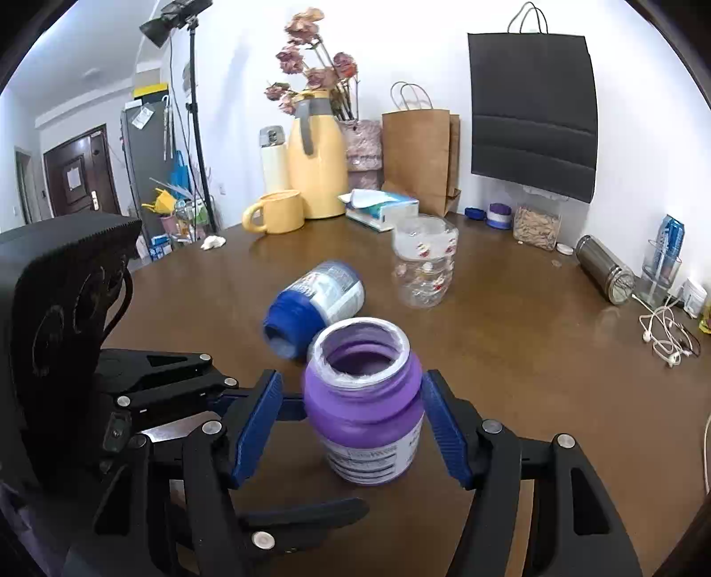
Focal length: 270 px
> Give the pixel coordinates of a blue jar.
[315, 306]
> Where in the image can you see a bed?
not in view
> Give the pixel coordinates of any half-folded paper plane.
not visible
